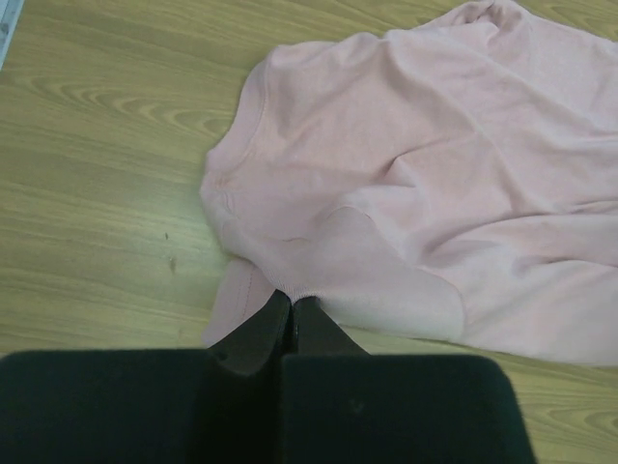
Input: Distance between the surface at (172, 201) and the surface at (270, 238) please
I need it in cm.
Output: 9cm or so.
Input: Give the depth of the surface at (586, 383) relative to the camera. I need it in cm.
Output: I'd estimate 40cm.
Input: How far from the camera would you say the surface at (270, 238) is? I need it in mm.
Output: Roughly 325mm from the viewpoint.
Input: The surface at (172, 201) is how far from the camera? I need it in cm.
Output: Approximately 33cm.
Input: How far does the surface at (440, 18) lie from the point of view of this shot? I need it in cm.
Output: The surface at (440, 18) sits about 40cm away.
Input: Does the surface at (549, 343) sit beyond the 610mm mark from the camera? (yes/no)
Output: no
